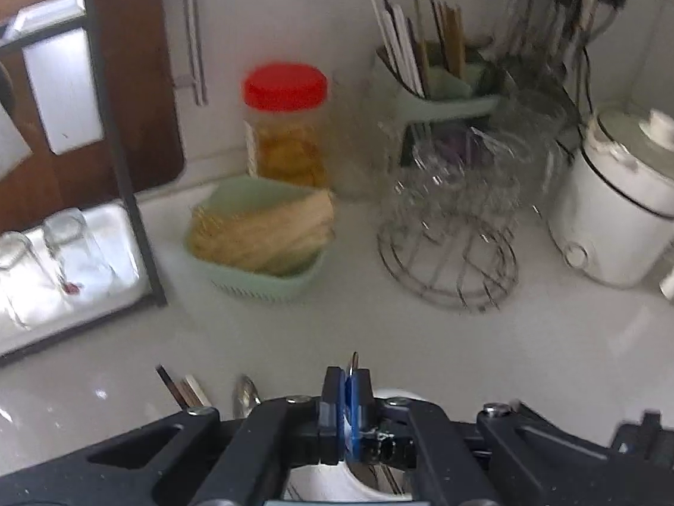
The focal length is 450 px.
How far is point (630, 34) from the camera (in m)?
0.740
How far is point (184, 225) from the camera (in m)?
0.503
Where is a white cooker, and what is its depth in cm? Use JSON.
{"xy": [635, 179], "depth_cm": 40.6}
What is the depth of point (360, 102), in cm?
50.6
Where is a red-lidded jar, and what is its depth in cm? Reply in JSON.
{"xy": [284, 96], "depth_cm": 41.9}
